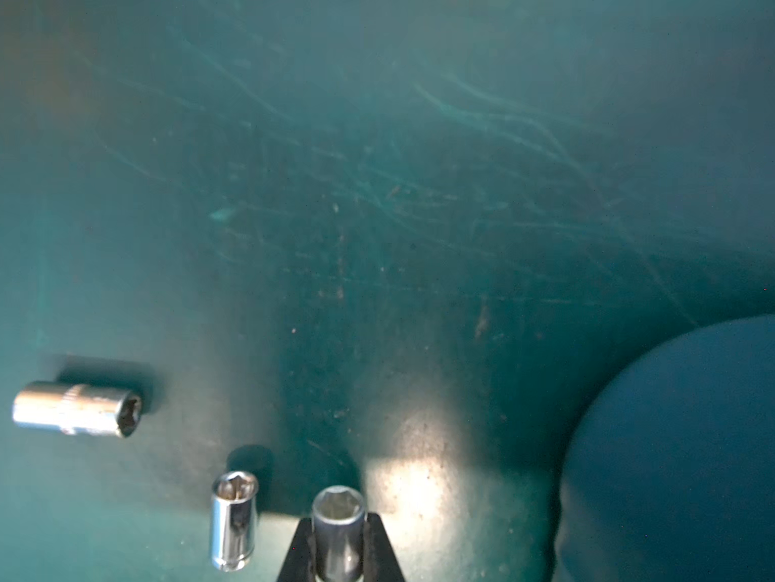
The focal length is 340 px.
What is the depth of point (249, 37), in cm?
7.1
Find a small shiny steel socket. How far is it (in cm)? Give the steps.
Location: (237, 485)
Endpoints: (212, 520), (256, 522)
Span in the image = √((256 - 212)² + (522 - 520)²) = 44 px
True span ≈ 1.2 cm
Depth = focal length × true span / span in the image = 340 × 1.2 / 44 = 9.3 cm
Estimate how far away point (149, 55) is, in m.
0.071
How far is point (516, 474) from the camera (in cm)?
9.5
